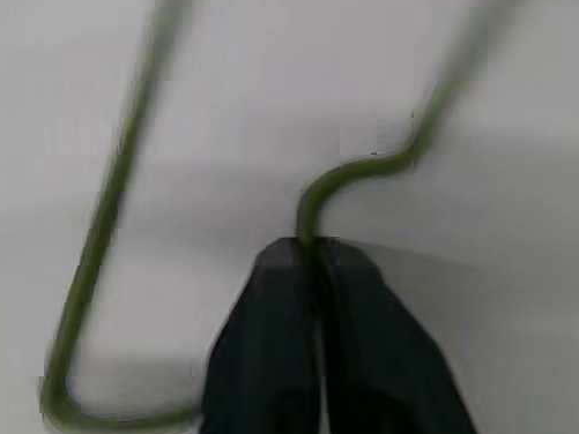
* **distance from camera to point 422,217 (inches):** 4
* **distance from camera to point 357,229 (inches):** 4
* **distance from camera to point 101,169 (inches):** 4
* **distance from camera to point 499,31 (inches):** 4
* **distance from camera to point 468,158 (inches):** 4
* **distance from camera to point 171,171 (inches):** 4
